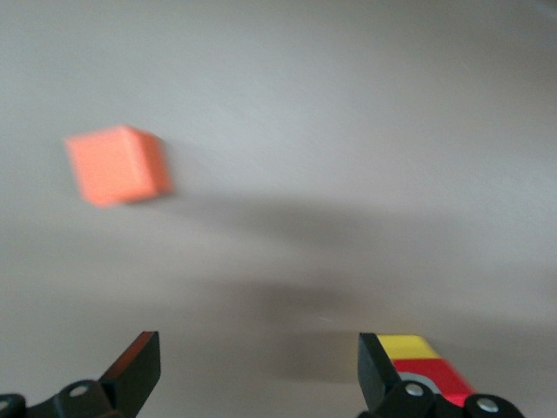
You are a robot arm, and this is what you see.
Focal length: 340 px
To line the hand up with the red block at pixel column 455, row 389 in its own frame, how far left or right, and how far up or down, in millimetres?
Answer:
142 millimetres to the right / 79 millimetres down.
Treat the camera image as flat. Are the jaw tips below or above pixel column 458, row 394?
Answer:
Above.
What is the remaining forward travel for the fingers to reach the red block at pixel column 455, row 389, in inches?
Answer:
3.2 inches.
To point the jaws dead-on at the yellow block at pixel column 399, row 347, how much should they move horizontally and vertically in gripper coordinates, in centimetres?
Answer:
12.0 centimetres to the right / 7.6 centimetres down.
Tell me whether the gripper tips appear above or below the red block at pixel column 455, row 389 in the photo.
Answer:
Above.
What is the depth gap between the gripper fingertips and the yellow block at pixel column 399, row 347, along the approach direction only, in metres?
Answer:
0.141 metres.
